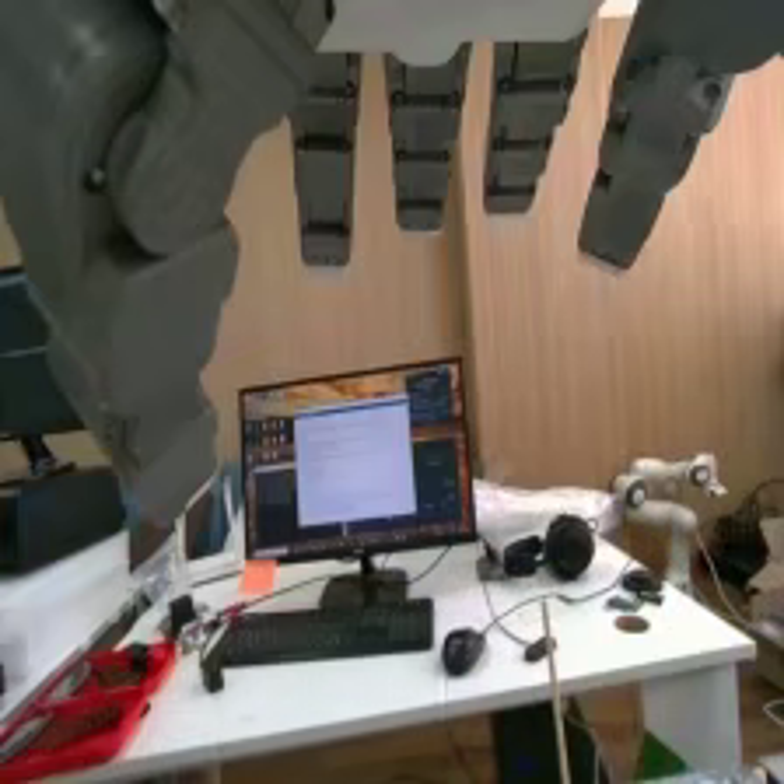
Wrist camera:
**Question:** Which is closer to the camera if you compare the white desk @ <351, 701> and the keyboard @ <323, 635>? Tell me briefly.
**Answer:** Closer: the white desk

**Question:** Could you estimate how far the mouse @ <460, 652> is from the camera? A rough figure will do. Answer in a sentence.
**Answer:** It's roughly 791 mm from the lens.

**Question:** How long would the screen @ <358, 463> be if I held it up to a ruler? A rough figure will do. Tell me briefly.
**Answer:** 518 mm, roughly.

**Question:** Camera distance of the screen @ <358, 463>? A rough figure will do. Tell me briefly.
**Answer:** Depth: 1100 mm.

